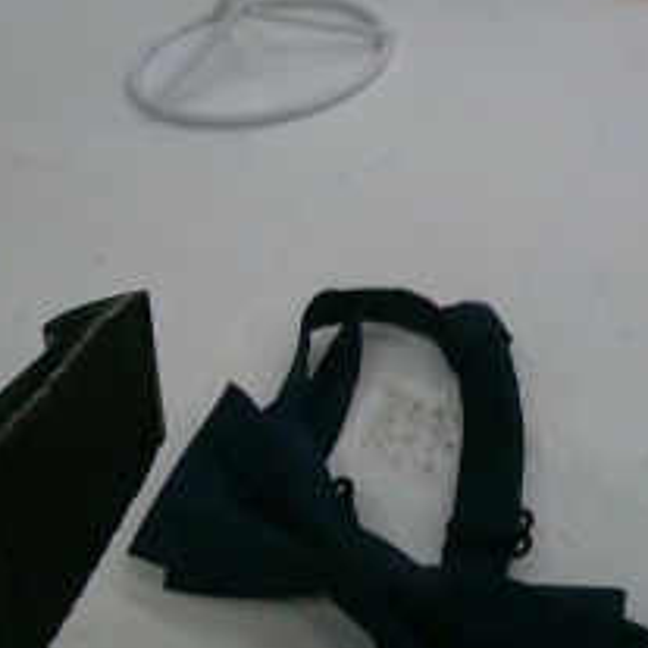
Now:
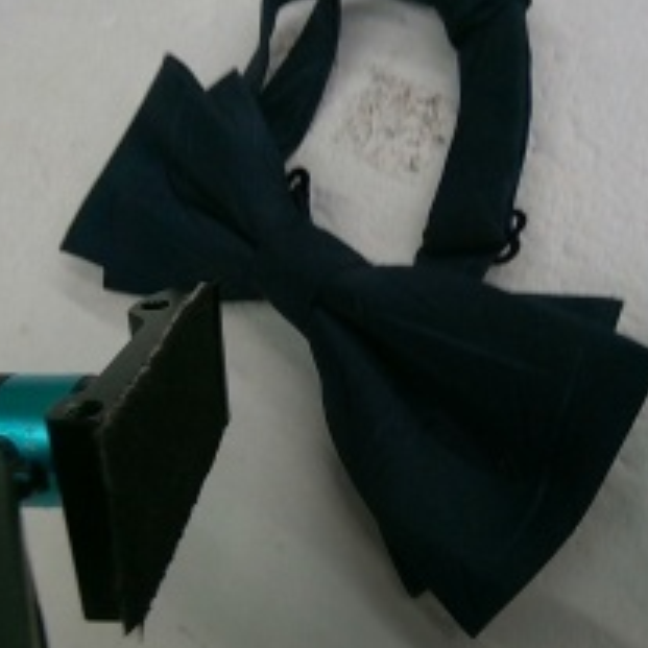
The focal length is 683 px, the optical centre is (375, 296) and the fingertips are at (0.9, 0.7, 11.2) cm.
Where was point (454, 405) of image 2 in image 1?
out of view
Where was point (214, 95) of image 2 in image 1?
[270, 417]
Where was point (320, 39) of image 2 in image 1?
[346, 363]
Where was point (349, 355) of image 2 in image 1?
out of view
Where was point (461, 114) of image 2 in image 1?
[466, 427]
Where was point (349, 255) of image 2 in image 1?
[400, 557]
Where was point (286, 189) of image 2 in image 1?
[335, 496]
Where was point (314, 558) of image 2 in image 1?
out of view
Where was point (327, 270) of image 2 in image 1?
[388, 574]
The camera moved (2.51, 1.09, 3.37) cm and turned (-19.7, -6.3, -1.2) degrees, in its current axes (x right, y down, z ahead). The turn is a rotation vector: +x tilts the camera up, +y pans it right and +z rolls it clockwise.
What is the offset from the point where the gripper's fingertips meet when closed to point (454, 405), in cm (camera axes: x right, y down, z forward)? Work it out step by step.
Match in image 1: out of view, so can't triangulate
Depth: about 9.9 cm
Right of the camera = (x - centre x) * depth / focal length = (454 - 375) * 9.9 / 683 = 1.1 cm
Down from the camera = (y - centre y) * depth / focal length = (405 - 296) * 9.9 / 683 = 1.6 cm
From the fingertips = (right, down, depth) - fingertips = (1.1, 1.6, 9.9) - (0.9, 0.7, 11.2) = (0.2, 0.9, -1.3) cm
If I closed now, would that point be between the fingertips? yes
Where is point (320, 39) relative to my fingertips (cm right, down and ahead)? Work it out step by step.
Match in image 1: (346, 363)
Lens distortion: small
Without the rotation = (346, 363) rotated by (19.7, 6.3, 1.2) degrees = (423, 124)
Shift in x = 423 - 320 = 103 px
Pixels from centre = 423 - 375 = 48 px
Depth = (focal length * move right - pixels from centre * move ahead) / shift = (683 * 2.51 - 48 * 3.37) / 103 = (1714.33 - 161.76) / 103 = 1552.57 / 103 = 15.1 cm
Right of the camera = (x - centre x) * depth / focal length = (320 - 375) * 15.1 / 683 = -1.2 cm
Down from the camera = (y - centre y) * depth / focal length = (39 - 296) * 15.1 / 683 = -5.7 cm
From the fingertips = (right, down, depth) - fingertips = (-1.2, -5.7, 15.1) - (0.9, 0.7, 11.2) = (-2.1, -6.4, 3.9) cm
If I closed now, would that point be between the fingertips? no
